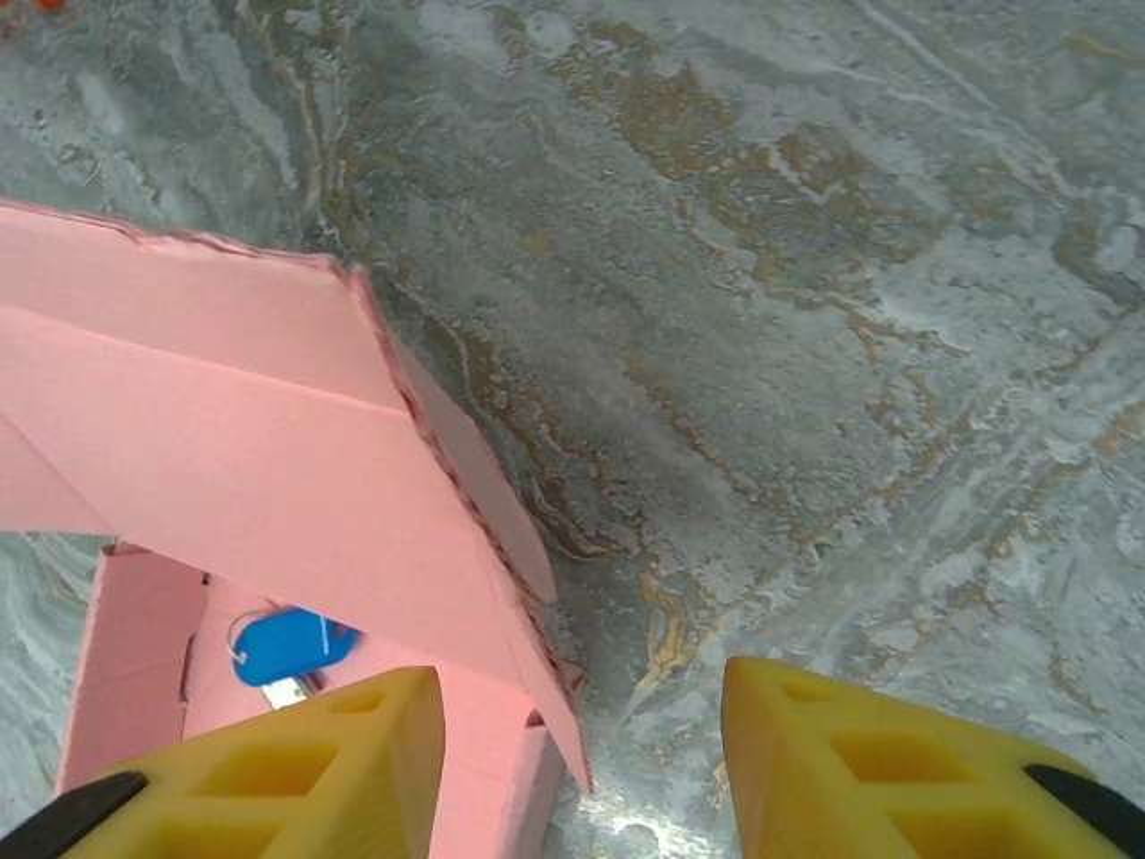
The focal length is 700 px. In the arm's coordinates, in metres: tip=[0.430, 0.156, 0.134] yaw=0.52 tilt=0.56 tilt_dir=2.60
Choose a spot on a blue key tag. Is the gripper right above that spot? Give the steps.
Blue key tag: at (296, 643)
Going straight down, the gripper lands at: (698, 565)
Error right in the picture ≈ -0.136 m
Error up in the picture ≈ -0.030 m
Picture right, in the arm's axes = (cos(yaw), sin(yaw)) = (cos(0.52), sin(0.52)) = (0.868, 0.497)
Picture up, in the arm's axes = (-sin(yaw), cos(yaw)) = (-0.497, 0.868)
Move = error right · picture right + error up · picture up = -0.136 · (0.868, 0.497) + (-0.030) · (-0.497, 0.868) = (-0.103, -0.094) m
Goal = tip + move = (0.430, 0.156) + (-0.103, -0.094) = (0.327, 0.062) m
Length of the move = √((-0.103)² + (-0.094)²) = 0.139 m
Lined up (within 0.02 m)? 0.139 ≥ 0.02, so no
